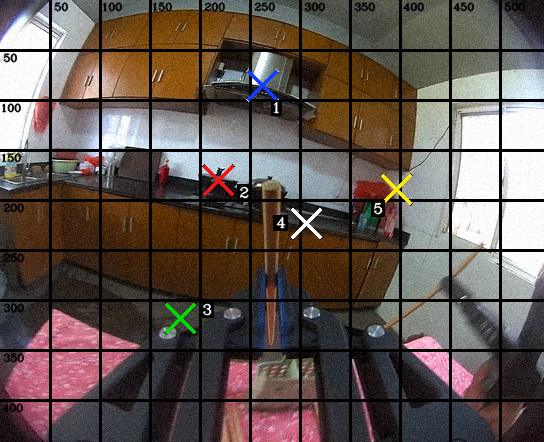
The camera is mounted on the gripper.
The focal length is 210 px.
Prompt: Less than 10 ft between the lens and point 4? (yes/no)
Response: yes

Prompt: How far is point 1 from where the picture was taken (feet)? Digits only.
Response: 4.2

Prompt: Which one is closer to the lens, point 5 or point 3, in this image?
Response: point 3

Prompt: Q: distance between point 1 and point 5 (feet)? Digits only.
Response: 5.5

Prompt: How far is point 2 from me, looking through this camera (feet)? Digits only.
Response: 4.6

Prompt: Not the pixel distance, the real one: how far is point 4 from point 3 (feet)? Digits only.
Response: 3.8

